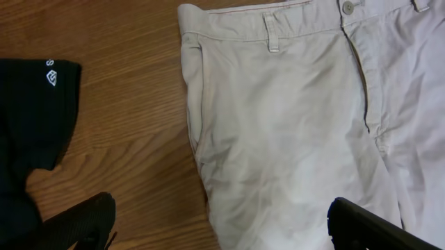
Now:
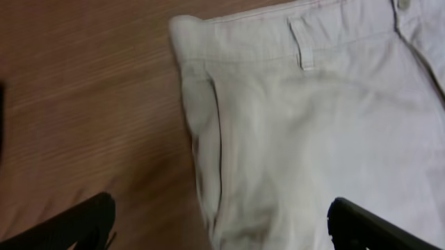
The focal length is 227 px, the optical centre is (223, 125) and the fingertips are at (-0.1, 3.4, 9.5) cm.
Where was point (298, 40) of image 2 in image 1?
[268, 29]
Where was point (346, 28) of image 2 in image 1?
[305, 24]
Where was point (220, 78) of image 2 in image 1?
[207, 48]
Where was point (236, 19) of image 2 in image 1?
[227, 11]
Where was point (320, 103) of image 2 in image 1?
[276, 75]
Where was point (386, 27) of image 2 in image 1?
[334, 26]
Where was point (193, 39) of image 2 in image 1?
[192, 19]
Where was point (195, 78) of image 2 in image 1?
[189, 45]
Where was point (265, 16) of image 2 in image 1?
[248, 11]
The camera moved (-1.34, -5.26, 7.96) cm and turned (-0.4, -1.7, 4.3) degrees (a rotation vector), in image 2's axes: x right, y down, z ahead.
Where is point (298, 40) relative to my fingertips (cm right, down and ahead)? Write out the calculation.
Match in image 1: (268, 29)
Lens distortion: small
Without the rotation = (268, 29) rotated by (0.4, 1.7, -4.3) degrees = (268, 23)
Shift in x = 268 - 298 = -30 px
Pixels from centre = 268 - 223 = 45 px
Depth = (focal length · move right - pixels from centre · move ahead) / shift = (227 · (-1.34) - 45 · 7.96) / (-30) = (-304.18 - 358.2) / (-30) = -662.38 / (-30) = 22.1 cm
Right of the camera ≈ 7.4 cm
Down from the camera ≈ -8.4 cm
Offset = (right, down, depth) - fingertips = (7.4, -8.4, 22.1) - (-0.1, 3.4, 9.5) = (7.5, -11.8, 12.6) cm
Between the fingers? no
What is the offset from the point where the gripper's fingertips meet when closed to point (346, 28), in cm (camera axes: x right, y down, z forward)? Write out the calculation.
Match in image 1: (305, 24)
Lens distortion: small
Without the rotation = (305, 24) rotated by (0.4, 1.7, -4.3) degrees = (305, 15)
Shift in x = 305 - 346 = -41 px
Pixels from centre = 305 - 223 = 82 px
Depth = (focal length · move right - pixels from centre · move ahead) / shift = (227 · (-1.34) - 82 · 7.96) / (-41) = (-304.18 - 652.72) / (-41) = -956.9 / (-41) = 23.3 cm
Right of the camera ≈ 12.8 cm
Down from the camera ≈ -10.1 cm
Offset = (right, down, depth) - fingertips = (12.8, -10.1, 23.3) - (-0.1, 3.4, 9.5) = (12.9, -13.5, 13.8) cm
Between the fingers? no
